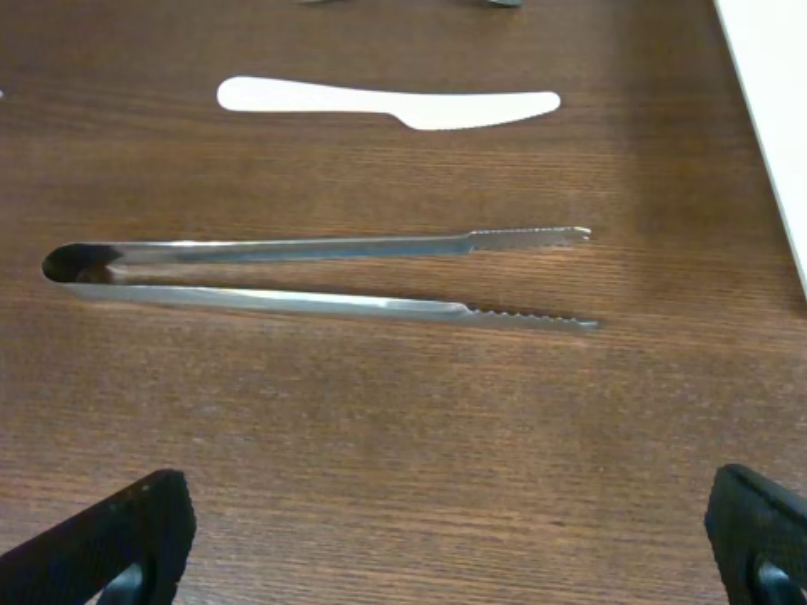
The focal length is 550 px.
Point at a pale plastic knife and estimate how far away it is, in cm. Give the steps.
Position in the image: (431, 111)
Endpoints: (217, 96), (539, 114)
Apparent span = sqrt((539 - 217)^2 + (114 - 96)^2) = 323 px
Real span ≈ 17.0 cm
Distance = focal length * real span / apparent span = 550 * 17.0 / 323 = 28.9 cm
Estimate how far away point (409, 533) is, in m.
0.18
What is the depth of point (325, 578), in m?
0.18
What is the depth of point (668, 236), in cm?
22.3
